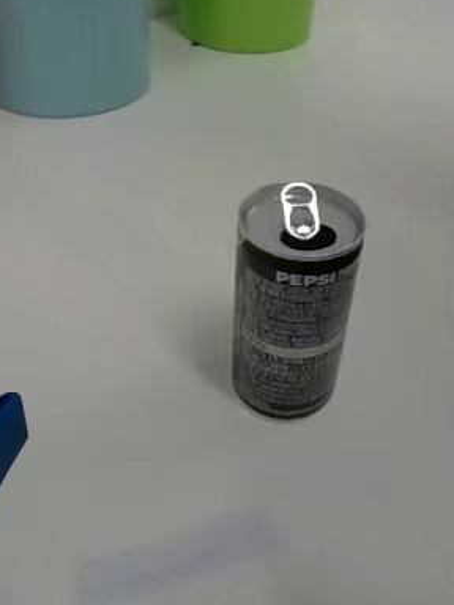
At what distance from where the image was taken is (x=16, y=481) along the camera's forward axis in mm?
281

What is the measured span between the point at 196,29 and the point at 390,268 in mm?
395

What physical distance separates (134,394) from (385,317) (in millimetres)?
146

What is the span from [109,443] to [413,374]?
6.11 inches

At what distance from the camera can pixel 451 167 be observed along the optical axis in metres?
0.470

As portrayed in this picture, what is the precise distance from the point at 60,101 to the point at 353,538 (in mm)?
408

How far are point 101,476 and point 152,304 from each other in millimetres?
106

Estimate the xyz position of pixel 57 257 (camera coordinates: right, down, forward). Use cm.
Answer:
(-10.4, -2.9, 38.7)

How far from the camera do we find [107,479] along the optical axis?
0.281 m

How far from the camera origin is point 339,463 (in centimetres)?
28.6

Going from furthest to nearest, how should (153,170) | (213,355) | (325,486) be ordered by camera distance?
(153,170) → (213,355) → (325,486)

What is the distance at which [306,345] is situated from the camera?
0.266m

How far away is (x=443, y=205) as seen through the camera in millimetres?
434

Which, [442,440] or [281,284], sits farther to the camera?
[442,440]

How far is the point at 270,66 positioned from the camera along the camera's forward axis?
609 millimetres

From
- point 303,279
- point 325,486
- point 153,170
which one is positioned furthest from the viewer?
point 153,170

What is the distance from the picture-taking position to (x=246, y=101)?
21.68 inches

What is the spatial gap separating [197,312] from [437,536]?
165mm

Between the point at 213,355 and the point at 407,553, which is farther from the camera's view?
the point at 213,355

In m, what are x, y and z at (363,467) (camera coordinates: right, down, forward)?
(0.062, 0.073, 0.285)

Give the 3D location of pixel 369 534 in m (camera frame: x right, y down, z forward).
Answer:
(0.059, 0.095, 0.263)

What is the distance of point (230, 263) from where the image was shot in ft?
1.262

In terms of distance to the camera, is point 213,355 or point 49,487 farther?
point 213,355
